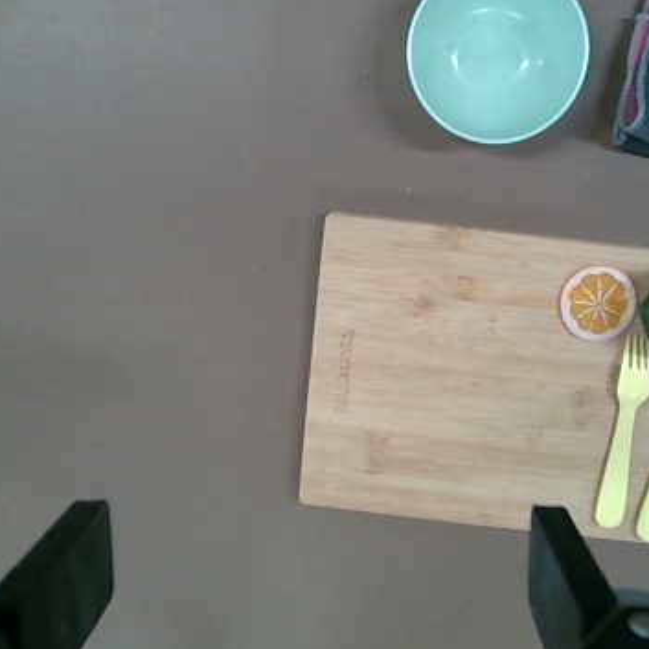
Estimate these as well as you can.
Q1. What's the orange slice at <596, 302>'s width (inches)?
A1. 2.2 in

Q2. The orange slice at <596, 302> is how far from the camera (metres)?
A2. 0.532 m

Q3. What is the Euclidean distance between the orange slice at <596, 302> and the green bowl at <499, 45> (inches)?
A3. 8.0 in

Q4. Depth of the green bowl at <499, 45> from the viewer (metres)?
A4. 0.505 m

